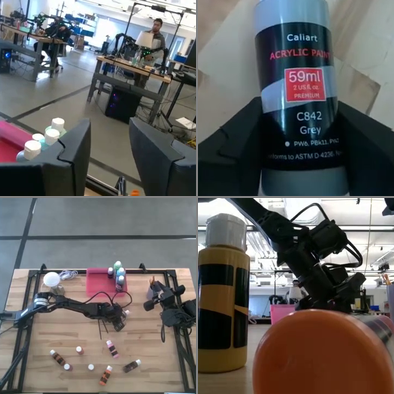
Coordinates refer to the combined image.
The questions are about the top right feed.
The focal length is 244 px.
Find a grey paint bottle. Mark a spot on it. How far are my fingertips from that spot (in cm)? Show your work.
Where the fingertips would meet: at (298, 109), depth ≈ 11.0 cm
Grey paint bottle: at (296, 72), depth ≈ 8.7 cm
Ahead = object depth − fingertip depth = 8.7 − 11.0 = -2.3 cm
Right of the fingertips ≈ -0.3 cm
Down from the fingertips ≈ -1.7 cm
Total distance = √(ahead² + right² + down²) = √((-2.3)² + (-0.3)² + (-1.7)²) = 2.9 cm
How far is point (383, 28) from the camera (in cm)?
14.1
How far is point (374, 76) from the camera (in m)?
0.131
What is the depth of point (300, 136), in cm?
8.1
